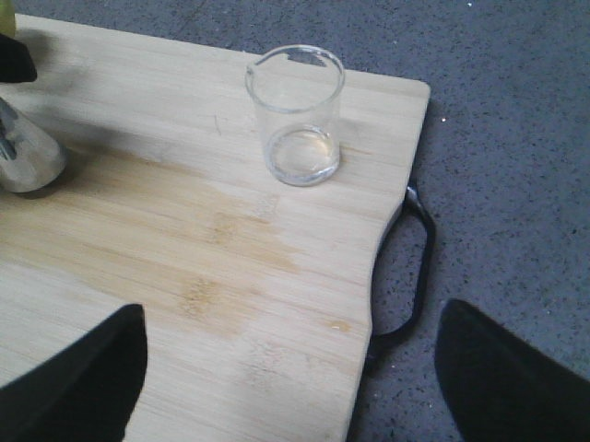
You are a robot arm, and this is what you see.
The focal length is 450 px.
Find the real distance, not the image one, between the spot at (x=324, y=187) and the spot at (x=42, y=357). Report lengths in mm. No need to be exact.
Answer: 158
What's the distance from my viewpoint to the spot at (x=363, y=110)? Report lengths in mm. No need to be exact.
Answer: 287
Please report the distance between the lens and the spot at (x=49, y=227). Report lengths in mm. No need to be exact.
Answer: 244
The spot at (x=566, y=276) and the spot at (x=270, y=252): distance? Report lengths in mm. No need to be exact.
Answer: 152
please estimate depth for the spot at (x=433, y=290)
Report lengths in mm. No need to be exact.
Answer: 232
